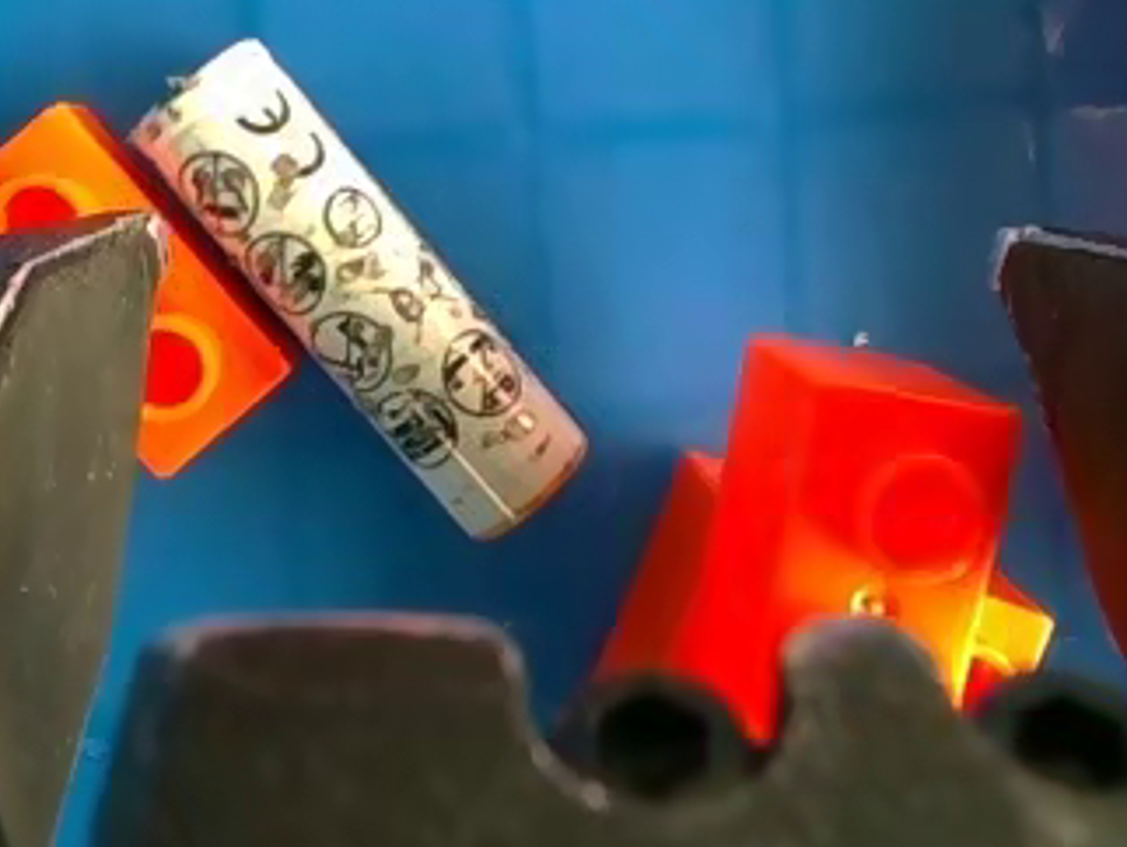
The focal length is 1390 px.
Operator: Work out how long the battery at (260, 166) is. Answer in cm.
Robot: 5.0
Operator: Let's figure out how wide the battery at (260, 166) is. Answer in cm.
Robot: 1.4
